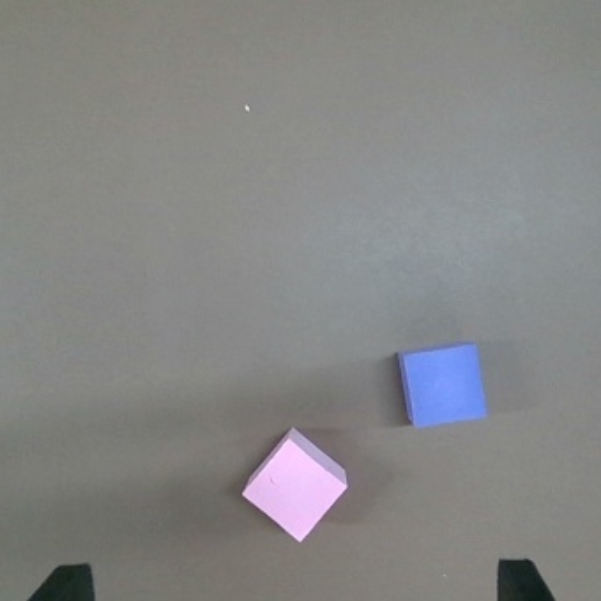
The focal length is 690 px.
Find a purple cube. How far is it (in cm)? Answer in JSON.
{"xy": [441, 375], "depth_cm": 54.6}
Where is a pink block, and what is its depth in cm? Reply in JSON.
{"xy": [296, 485], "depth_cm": 55.0}
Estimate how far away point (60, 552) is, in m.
0.608
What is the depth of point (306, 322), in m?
0.606
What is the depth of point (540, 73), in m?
0.603
